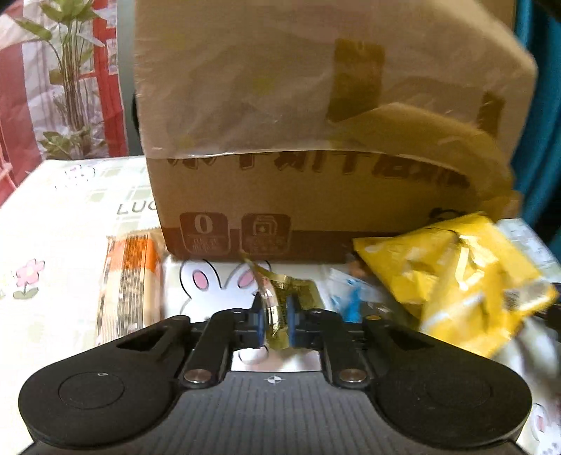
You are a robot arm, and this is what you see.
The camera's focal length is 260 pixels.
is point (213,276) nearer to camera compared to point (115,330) no
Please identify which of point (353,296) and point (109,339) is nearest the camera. Between point (109,339) and point (353,296), the nearer to the camera turns out to be point (109,339).
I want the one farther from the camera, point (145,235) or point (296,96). Given point (145,235) and point (296,96), the farther one from the lens is point (145,235).
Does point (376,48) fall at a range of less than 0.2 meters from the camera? yes
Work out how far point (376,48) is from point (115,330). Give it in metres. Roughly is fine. Point (115,330) lies at a distance from point (376,48) of about 0.22 meters.
